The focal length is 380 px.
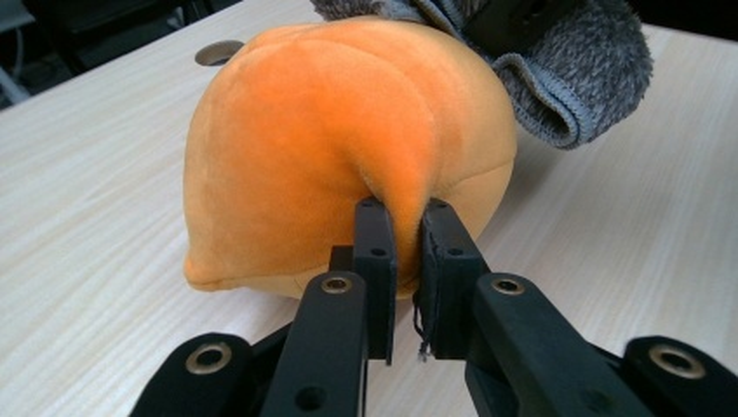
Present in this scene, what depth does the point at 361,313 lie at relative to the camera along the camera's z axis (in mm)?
63

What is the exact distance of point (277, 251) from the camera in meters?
0.11

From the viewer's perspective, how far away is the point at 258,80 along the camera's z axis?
0.308ft

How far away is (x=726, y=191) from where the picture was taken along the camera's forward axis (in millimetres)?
214

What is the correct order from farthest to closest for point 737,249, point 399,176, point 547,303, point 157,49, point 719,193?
1. point 157,49
2. point 719,193
3. point 737,249
4. point 399,176
5. point 547,303

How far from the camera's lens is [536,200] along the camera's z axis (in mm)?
220

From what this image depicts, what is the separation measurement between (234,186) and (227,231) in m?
0.02

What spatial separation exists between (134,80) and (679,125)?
0.44m

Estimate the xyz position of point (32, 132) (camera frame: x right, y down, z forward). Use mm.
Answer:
(-268, -60, 298)

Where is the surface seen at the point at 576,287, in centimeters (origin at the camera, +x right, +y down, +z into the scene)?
(10.1, 3.9, 18.3)

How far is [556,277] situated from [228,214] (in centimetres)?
15.9

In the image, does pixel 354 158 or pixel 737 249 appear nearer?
pixel 354 158

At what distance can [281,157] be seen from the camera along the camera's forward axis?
94 millimetres

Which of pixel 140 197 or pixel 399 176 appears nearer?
pixel 399 176

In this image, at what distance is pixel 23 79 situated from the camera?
149.1 centimetres

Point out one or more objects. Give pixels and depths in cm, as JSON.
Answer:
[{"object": "grey fabric", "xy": [576, 79], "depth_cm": 13.7}, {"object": "orange plush", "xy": [333, 131], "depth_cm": 9.2}]

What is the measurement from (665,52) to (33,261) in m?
0.48

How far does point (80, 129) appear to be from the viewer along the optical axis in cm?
29.6
